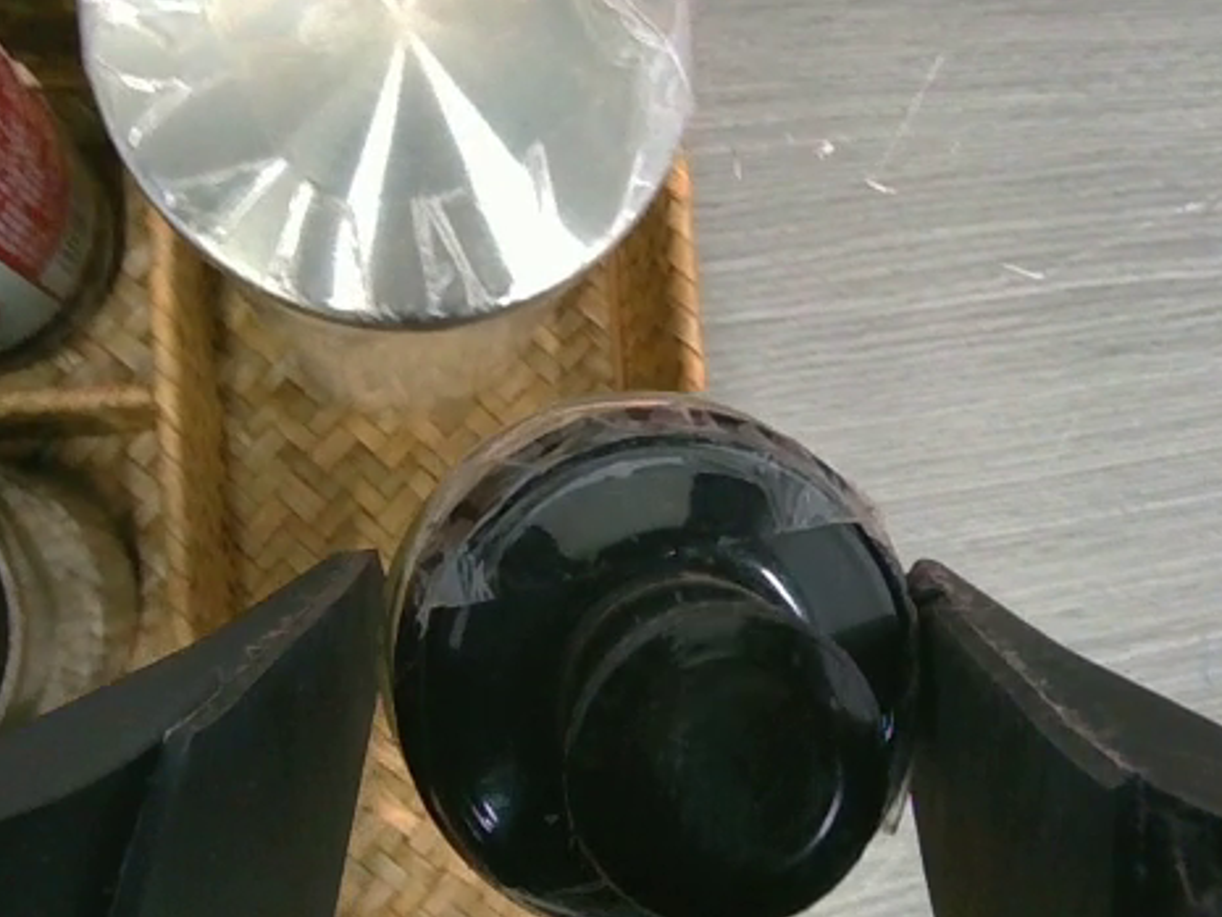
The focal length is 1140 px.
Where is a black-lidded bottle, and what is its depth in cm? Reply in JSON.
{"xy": [655, 616], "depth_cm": 10.5}
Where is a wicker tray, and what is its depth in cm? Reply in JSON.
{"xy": [253, 479], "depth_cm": 26.8}
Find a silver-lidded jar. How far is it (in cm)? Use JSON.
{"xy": [384, 6], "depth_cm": 12.5}
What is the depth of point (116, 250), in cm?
26.3
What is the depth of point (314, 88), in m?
0.123
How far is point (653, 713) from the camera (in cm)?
9.9
